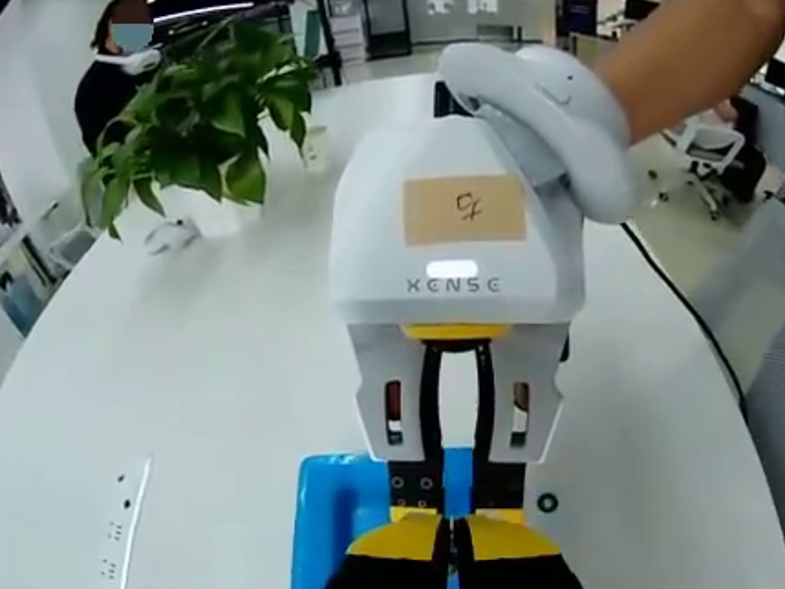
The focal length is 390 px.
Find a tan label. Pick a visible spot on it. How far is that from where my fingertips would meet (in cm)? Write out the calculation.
Where the fingertips would meet: pixel (458, 520), depth ≈ 11.6 cm
Tan label: pixel (462, 207), depth ≈ 7.9 cm
Forward = object depth - fingertip depth = 7.9 - 11.6 = -3.7 cm
Right of the fingertips ≈ 0.0 cm
Down from the fingertips ≈ -8.7 cm
Distance = sqrt(forward^2 + right^2 + down^2) = sqrt((-3.7)^2 + 0.0^2 + (-8.7)^2) = 9.5 cm
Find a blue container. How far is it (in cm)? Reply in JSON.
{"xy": [343, 496], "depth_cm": 26.2}
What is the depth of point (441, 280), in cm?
7.9
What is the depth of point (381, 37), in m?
4.41
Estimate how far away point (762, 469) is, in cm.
23.9
